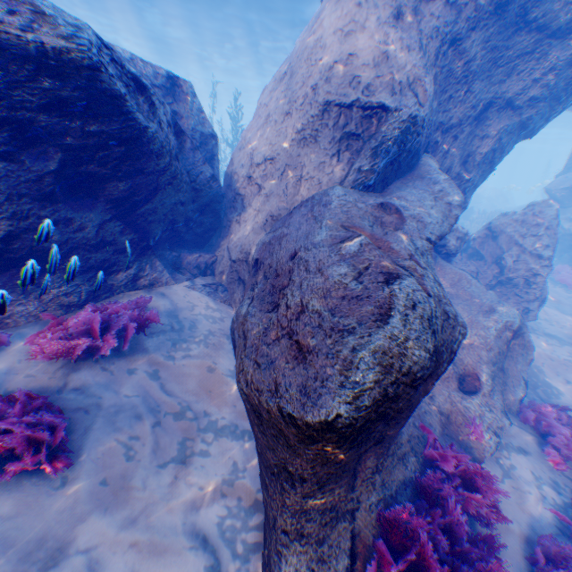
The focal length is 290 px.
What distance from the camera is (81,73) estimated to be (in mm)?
3170

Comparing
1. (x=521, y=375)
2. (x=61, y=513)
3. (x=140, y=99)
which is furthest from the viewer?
(x=521, y=375)

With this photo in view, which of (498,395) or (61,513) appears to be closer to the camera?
(61,513)

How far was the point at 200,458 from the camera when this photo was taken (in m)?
3.58

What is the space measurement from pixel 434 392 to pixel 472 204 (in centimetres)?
3483

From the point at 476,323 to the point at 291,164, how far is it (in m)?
5.44

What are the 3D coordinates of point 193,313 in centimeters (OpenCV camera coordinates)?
(-178, 53, 551)

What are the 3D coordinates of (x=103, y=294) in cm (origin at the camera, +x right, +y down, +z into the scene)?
(-322, 15, 504)

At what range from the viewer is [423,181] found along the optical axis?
6.12 m

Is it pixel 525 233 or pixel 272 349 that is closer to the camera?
pixel 272 349

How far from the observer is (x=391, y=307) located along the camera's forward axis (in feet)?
8.98

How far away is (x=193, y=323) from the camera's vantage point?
532cm

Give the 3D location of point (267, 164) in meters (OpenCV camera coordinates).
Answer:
(-0.38, -2.53, 5.93)

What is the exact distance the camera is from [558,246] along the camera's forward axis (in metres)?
15.4

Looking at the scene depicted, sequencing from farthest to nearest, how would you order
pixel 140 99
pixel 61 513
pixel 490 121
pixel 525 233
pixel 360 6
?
pixel 525 233 → pixel 490 121 → pixel 360 6 → pixel 140 99 → pixel 61 513

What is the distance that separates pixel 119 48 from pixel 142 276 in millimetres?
4325

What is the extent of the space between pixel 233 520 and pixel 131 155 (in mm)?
4941

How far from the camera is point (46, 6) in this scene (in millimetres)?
3059

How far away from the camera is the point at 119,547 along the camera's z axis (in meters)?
2.66

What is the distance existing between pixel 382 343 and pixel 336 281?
37.5 inches

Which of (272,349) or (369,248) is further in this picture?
(369,248)

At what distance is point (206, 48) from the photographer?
79.4 feet

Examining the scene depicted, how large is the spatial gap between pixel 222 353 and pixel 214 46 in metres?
28.5
